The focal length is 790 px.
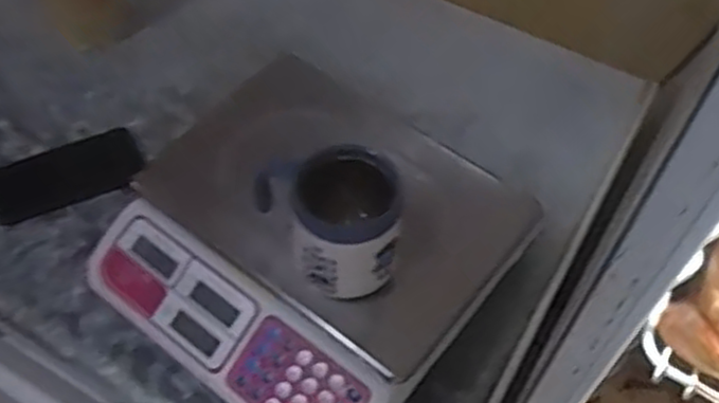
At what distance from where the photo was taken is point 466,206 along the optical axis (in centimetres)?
74.1

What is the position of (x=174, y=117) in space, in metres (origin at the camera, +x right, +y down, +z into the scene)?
(-0.228, -0.103, 0.963)

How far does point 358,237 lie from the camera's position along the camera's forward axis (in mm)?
615

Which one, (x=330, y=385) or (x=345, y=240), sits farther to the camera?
(x=330, y=385)

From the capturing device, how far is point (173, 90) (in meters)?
0.993

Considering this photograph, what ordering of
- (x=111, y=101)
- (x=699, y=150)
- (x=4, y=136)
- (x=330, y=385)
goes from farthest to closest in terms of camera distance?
1. (x=111, y=101)
2. (x=4, y=136)
3. (x=330, y=385)
4. (x=699, y=150)

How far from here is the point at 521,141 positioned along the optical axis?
1.000 m

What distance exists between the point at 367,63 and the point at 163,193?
1.251 ft

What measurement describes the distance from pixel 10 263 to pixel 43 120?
0.249 meters

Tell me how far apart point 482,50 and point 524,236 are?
1.237 ft

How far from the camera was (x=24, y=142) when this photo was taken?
95.2 cm

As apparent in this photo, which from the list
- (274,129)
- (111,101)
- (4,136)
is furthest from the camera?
(111,101)

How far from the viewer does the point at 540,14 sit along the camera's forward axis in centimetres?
133.6

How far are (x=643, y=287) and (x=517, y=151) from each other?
63.5cm

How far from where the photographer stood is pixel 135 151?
964mm

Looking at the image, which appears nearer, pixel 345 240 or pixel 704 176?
pixel 704 176

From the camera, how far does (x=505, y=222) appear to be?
0.733 metres

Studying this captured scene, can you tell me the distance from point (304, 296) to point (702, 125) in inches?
19.18

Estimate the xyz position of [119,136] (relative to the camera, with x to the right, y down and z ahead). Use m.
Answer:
(-0.295, -0.079, 0.957)

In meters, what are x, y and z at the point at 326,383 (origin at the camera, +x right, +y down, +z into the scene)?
(-0.029, 0.160, 0.689)

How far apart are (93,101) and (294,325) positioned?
0.519 metres

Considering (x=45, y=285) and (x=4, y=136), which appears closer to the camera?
(x=45, y=285)

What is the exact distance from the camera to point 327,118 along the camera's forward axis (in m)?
0.802
